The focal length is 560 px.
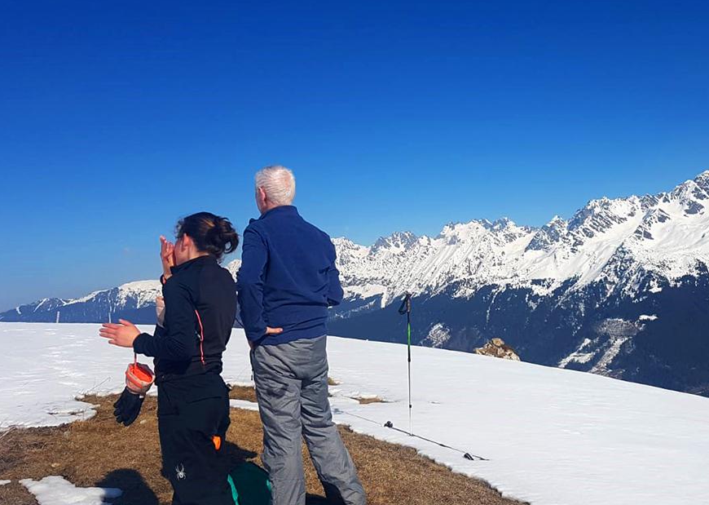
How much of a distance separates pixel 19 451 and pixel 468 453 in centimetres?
923

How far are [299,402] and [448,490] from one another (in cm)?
469

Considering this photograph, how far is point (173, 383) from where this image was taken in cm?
528

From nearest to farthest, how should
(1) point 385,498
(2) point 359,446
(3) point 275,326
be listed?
(3) point 275,326
(1) point 385,498
(2) point 359,446

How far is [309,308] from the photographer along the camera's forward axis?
6599 mm

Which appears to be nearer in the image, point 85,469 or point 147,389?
point 147,389

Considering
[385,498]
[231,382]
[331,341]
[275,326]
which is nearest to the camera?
[275,326]

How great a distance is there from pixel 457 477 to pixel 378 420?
5.03 meters

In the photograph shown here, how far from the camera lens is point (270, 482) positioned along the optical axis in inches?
255

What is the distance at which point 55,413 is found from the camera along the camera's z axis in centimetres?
1381

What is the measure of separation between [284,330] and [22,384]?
47.3 feet

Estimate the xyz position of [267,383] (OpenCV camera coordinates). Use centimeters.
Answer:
(-99, 150, 645)

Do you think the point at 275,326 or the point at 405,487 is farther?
the point at 405,487

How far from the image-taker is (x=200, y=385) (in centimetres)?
530

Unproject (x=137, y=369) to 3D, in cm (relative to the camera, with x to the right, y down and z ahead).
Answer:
(-204, 110, 536)

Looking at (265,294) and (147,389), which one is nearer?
(147,389)

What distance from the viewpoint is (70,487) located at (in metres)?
8.90

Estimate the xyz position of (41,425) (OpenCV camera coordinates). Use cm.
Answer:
(-690, 383, 1263)

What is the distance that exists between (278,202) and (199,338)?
206 cm

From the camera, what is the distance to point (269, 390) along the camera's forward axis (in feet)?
21.1

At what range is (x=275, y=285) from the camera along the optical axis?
6478 mm

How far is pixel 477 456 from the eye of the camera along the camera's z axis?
41.2 feet

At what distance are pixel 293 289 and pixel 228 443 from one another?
19.1 feet
